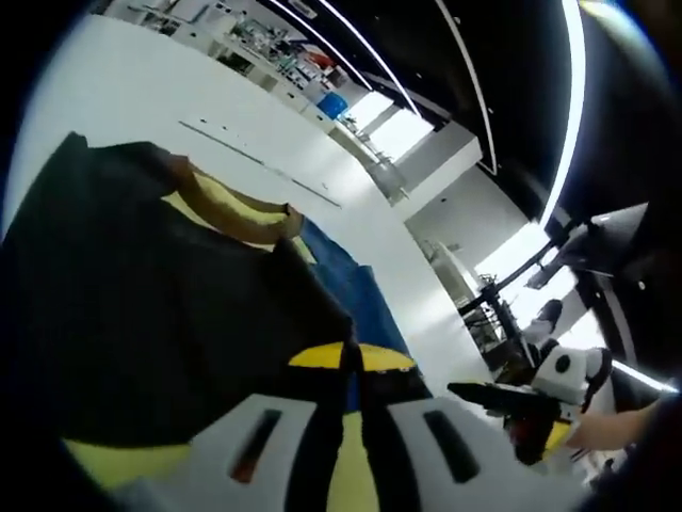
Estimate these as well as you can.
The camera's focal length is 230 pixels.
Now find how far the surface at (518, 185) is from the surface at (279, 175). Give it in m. roughly 4.9 metres
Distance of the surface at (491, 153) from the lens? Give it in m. roughly 3.5 metres
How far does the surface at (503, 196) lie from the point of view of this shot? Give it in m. roughly 4.0 metres
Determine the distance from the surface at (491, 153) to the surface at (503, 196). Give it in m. roughly 1.0 metres
